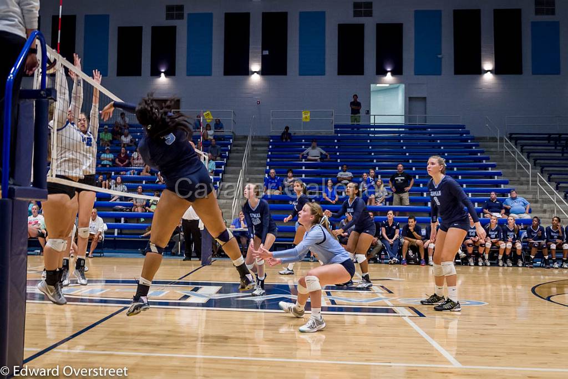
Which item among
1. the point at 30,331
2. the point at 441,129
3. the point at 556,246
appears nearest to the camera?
the point at 30,331

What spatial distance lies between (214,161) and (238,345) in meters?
12.6

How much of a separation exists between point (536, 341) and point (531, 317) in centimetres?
127

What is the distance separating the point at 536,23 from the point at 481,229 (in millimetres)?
18230

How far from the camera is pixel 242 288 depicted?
4.78m

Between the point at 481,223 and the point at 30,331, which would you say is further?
the point at 481,223

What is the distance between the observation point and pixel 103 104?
17812mm

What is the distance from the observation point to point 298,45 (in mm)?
20125

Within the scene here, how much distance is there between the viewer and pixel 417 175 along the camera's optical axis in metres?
15.9

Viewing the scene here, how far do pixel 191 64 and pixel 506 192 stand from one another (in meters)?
14.3

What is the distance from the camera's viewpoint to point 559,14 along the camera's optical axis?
19328mm

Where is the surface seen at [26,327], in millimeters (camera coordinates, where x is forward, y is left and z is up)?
(4000, 2331, -1247)

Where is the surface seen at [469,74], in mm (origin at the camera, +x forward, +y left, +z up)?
(19734, -8283, 5113)

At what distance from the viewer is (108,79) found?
20.8m

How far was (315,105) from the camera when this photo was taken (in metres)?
20.2

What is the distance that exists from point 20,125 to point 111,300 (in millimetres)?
3271

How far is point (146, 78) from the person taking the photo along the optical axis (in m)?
20.7

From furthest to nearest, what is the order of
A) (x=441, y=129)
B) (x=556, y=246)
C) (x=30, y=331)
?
(x=441, y=129), (x=556, y=246), (x=30, y=331)

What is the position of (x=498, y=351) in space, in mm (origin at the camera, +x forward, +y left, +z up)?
(3688, -1788, -1349)

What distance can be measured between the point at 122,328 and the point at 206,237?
6.52 meters

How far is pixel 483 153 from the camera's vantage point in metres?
17.7

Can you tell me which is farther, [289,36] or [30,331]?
[289,36]

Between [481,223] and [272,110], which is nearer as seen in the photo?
[481,223]
